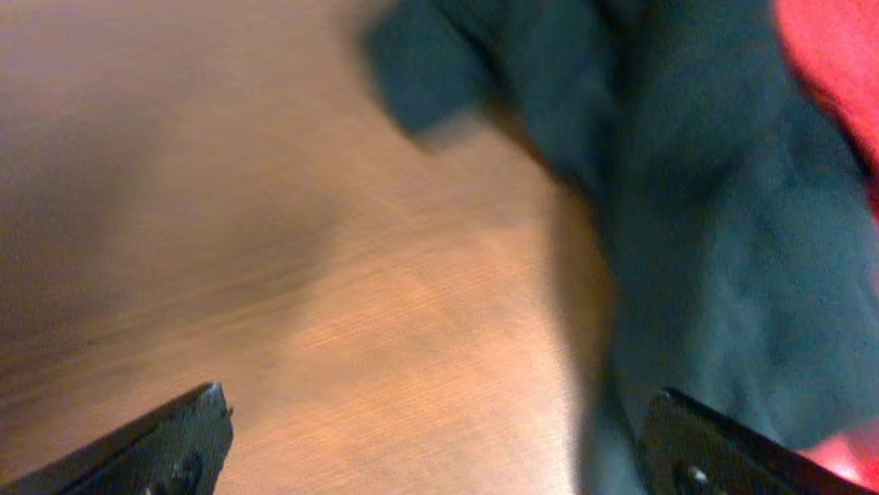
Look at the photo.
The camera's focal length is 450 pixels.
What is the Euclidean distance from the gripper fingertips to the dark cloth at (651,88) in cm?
23.3
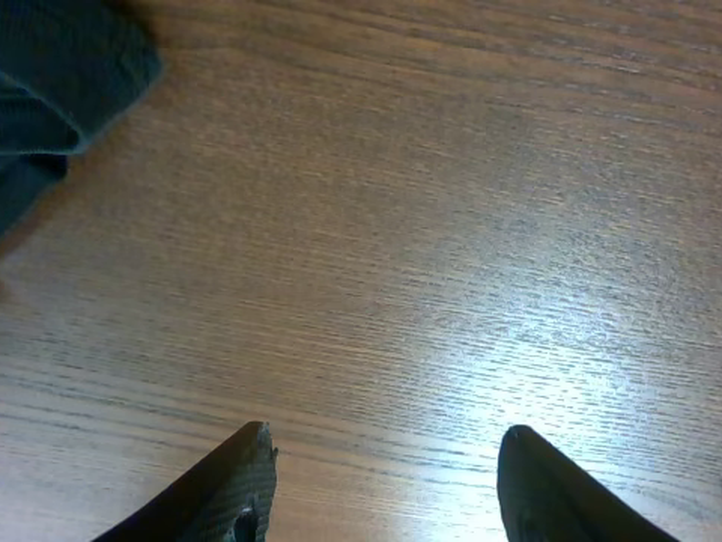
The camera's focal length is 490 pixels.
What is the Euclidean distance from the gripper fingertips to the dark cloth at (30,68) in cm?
14.7
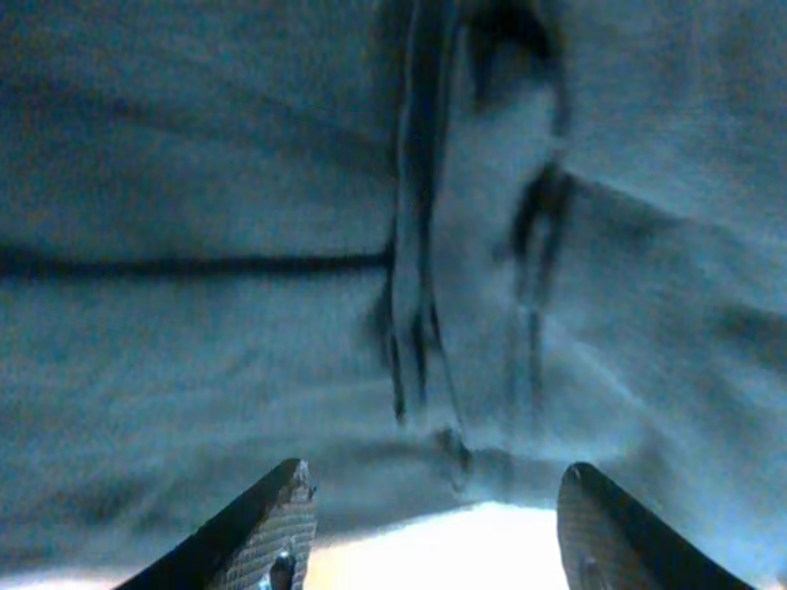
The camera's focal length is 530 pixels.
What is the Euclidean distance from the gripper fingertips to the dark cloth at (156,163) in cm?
7.9
